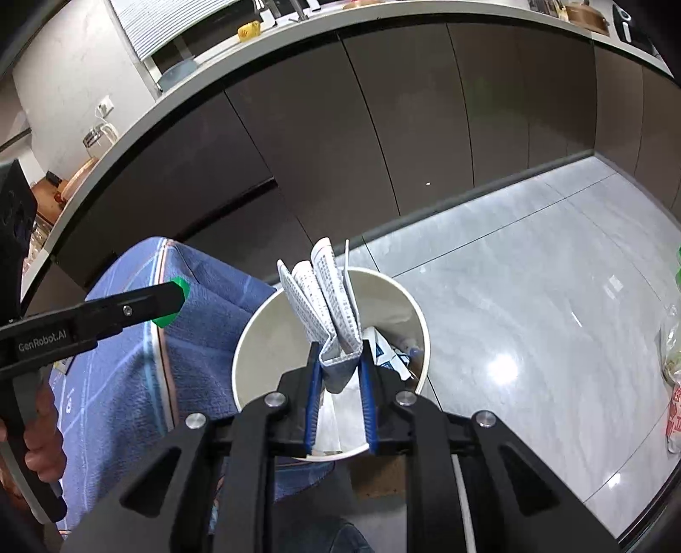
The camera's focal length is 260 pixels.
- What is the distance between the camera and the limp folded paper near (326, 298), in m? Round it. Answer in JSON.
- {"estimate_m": 0.12}
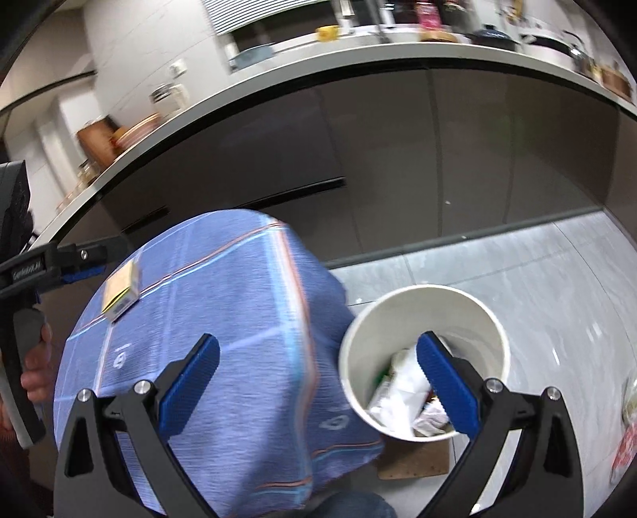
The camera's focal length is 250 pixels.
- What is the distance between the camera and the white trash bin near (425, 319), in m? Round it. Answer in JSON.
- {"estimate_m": 0.33}
